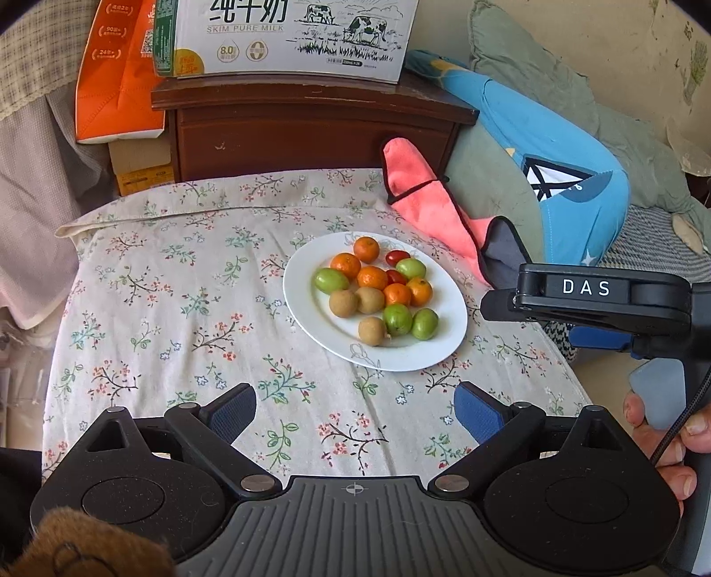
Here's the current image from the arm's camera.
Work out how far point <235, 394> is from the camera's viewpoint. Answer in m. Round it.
0.12 metres, roughly.
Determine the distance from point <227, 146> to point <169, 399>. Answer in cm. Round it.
About 36 centimetres.
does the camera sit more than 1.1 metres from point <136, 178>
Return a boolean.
false
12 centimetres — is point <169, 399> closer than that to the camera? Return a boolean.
false
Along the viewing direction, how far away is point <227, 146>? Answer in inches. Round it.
16 inches from the camera.
